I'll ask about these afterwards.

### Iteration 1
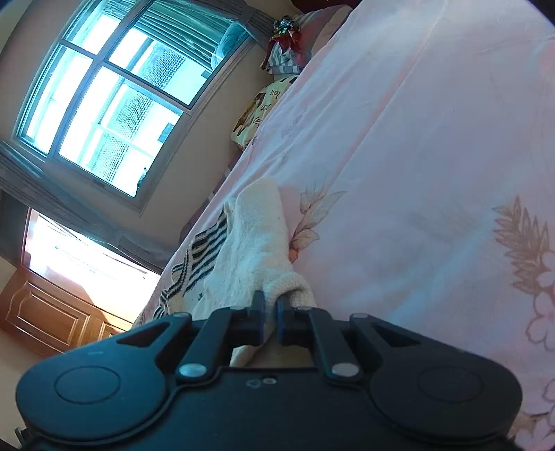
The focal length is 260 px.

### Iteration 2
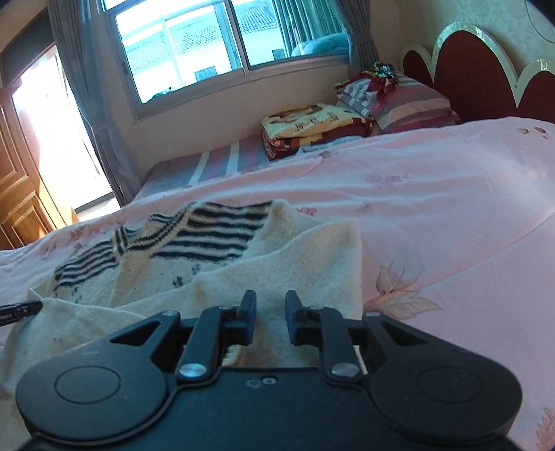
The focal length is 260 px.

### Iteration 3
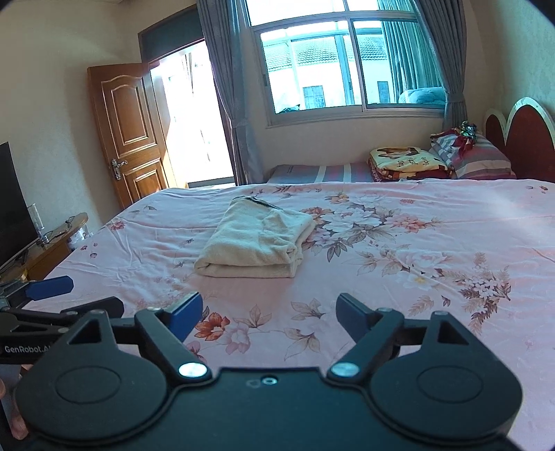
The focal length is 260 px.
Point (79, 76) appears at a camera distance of 145.9 centimeters.
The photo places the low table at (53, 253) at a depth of 129.3 centimeters.
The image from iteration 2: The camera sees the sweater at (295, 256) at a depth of 21.3 centimeters.
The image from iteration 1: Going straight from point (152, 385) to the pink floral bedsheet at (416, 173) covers 16.3 centimeters.
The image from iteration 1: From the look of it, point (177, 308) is 35.6 centimeters from the camera.
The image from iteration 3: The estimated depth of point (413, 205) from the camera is 62.6 centimeters.
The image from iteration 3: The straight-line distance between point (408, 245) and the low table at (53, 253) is 195.3 centimeters.
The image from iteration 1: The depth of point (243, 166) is 41.8 centimeters.
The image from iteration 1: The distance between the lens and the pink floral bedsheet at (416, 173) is 13.7 centimeters.
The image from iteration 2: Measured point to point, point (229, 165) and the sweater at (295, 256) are 125.8 centimeters apart.
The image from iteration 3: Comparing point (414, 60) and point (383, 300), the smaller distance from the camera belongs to point (383, 300).
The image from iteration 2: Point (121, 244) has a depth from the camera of 31.2 centimeters.
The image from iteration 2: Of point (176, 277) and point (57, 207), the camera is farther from point (57, 207).
